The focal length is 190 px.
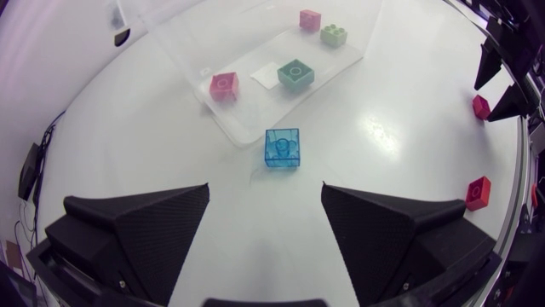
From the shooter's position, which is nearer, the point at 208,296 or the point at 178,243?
the point at 178,243

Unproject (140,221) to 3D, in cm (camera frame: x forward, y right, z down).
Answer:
(4.9, -4.0, 2.7)

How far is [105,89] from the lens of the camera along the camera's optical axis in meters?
0.349

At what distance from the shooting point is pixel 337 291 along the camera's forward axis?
12.3 centimetres

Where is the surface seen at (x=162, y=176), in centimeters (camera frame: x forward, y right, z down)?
(20.7, -12.3, 4.6)

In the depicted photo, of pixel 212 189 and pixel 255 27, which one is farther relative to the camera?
pixel 255 27

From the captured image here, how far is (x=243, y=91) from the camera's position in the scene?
243 mm

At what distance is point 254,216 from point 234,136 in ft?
0.297

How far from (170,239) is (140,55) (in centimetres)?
47.8

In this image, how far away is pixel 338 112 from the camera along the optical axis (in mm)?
207

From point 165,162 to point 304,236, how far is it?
0.179 metres

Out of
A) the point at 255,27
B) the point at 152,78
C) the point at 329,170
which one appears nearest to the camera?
the point at 329,170

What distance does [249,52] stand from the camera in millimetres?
280

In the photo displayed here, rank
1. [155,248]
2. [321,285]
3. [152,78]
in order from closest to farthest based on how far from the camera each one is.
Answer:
[155,248] → [321,285] → [152,78]

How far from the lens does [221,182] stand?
7.54 inches

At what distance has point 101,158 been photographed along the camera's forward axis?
24.3 cm

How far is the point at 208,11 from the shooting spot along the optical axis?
0.201 metres

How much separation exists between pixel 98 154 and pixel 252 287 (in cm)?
32.3

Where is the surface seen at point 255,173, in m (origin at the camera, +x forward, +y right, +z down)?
(0.191, -0.009, 0.034)

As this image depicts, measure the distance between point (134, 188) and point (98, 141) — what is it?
16.6 centimetres

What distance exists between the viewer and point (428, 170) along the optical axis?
0.155 metres

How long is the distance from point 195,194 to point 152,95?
266 millimetres
